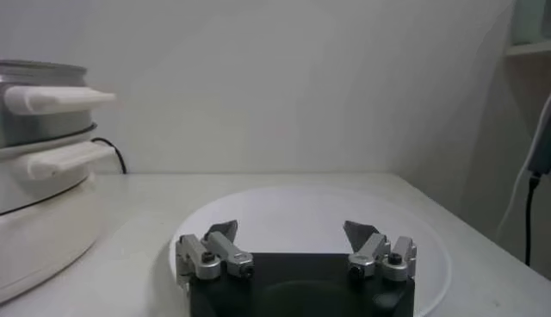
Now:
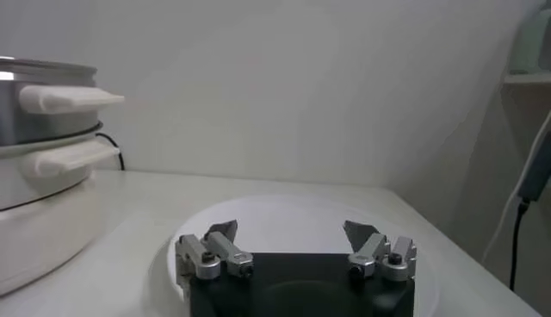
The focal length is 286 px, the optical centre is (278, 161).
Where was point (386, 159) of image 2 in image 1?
[390, 143]
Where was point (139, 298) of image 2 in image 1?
[144, 296]
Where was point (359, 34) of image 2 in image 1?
[352, 16]
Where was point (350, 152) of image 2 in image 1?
[352, 138]
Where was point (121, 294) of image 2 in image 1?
[126, 293]
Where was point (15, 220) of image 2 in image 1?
[12, 224]
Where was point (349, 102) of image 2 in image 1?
[347, 87]
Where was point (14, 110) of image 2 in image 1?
[2, 113]
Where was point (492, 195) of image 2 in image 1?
[500, 173]
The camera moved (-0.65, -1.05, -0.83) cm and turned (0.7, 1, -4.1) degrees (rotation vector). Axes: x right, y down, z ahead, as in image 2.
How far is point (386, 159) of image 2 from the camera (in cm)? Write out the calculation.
In image 1: (390, 143)
Lens distortion: small
Corrected for the turn = (390, 143) rotated by (-0.7, -1, 4.1) degrees = (385, 154)
Shift in y = 154 - 159 = -5 px, too small to triangulate
Estimated depth ≈ 65.3 cm
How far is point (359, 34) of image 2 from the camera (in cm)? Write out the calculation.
In image 1: (352, 16)
Lens distortion: small
Corrected for the turn = (352, 16) rotated by (-0.7, -1, 4.1) degrees = (356, 26)
Shift in y = 26 - 34 = -8 px, too small to triangulate
Estimated depth ≈ 58.1 cm
